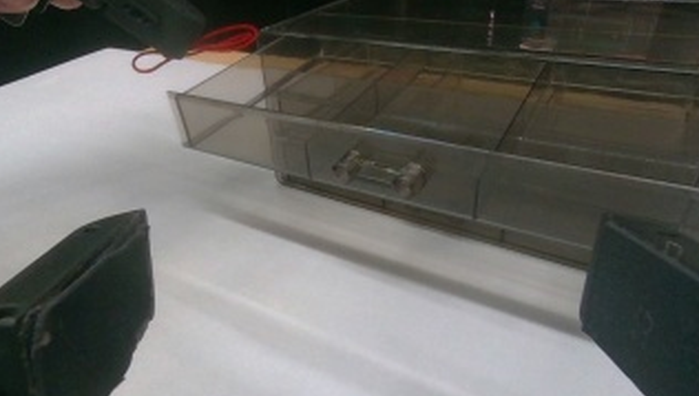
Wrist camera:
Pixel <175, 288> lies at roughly 25.2 centimeters from the camera.
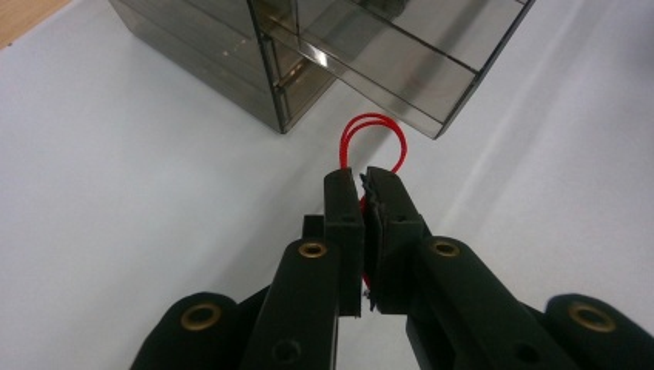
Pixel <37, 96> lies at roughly 20.4 centimeters from the camera.
